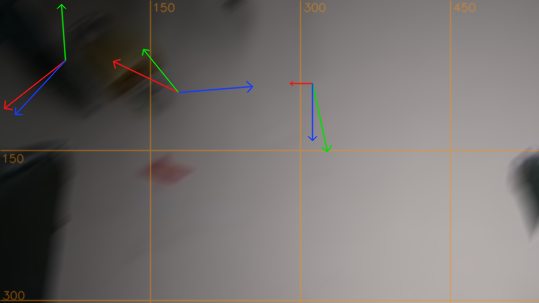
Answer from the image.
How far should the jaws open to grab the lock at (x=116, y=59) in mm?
roughly 23 mm
